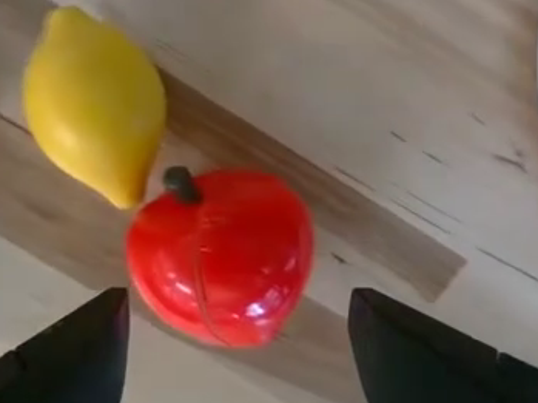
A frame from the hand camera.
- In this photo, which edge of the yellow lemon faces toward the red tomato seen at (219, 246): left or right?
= right
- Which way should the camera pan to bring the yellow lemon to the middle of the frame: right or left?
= left
